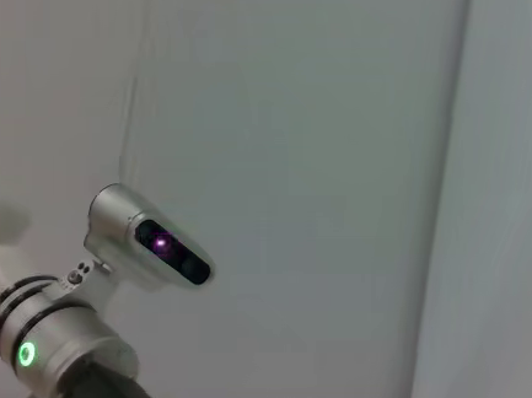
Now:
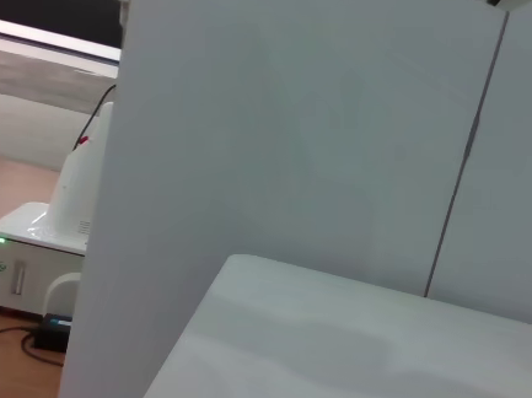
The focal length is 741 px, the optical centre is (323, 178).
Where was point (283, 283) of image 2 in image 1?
out of view
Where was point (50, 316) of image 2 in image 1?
out of view
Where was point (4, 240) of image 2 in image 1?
out of view
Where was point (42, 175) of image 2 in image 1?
out of view
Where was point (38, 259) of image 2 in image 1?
out of view
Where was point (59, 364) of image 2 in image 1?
out of view
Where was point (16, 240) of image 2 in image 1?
out of view
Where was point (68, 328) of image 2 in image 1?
out of view
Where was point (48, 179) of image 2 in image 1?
out of view
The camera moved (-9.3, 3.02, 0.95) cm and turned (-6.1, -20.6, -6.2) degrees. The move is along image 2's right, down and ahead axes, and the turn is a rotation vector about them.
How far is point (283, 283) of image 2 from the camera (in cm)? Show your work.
Same point in image 1: out of view, so can't triangulate
Estimated depth ≈ 73.7 cm
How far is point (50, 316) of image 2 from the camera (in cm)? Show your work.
Same point in image 1: out of view, so can't triangulate
Estimated depth ≈ 210.8 cm
